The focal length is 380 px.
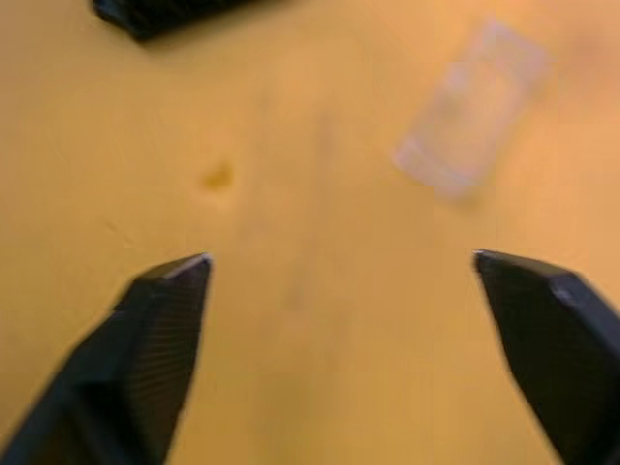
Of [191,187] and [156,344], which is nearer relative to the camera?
[156,344]

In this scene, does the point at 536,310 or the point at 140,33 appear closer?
the point at 536,310

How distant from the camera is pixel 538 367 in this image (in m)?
0.076

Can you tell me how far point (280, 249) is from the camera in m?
0.162

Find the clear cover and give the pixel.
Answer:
(472, 116)

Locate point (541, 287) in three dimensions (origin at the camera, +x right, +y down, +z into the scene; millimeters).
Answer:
(46, 12, 74)

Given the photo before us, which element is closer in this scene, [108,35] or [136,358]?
[136,358]

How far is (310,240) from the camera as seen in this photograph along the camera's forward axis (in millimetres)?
166

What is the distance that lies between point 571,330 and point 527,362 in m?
0.017

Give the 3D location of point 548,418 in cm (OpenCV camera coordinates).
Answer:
(4.7, 3.8, 7.3)

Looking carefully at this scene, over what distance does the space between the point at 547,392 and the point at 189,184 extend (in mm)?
149

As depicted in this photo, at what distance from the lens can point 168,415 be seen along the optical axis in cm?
7.1

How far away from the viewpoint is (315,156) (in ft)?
0.599

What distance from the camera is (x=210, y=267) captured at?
103 millimetres

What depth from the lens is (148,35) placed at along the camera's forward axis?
0.188 meters

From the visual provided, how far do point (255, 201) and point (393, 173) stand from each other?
6.7 centimetres

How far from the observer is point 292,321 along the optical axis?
142mm

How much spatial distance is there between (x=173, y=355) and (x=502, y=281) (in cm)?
7.6
